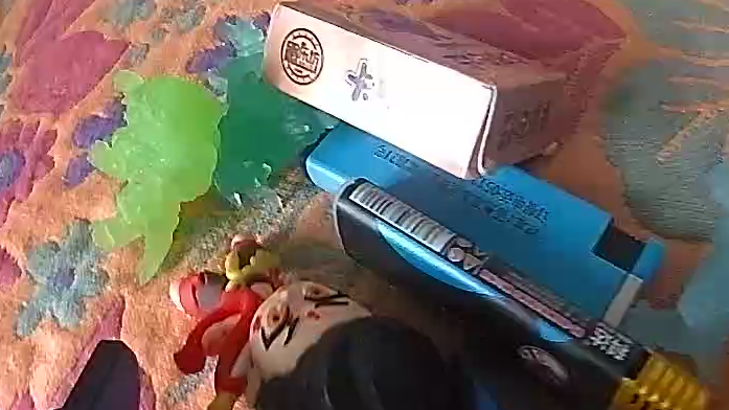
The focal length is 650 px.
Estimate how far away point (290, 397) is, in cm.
10.6
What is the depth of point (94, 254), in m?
0.167
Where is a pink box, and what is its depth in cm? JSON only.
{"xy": [445, 96], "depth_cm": 11.3}
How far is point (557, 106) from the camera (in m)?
0.135
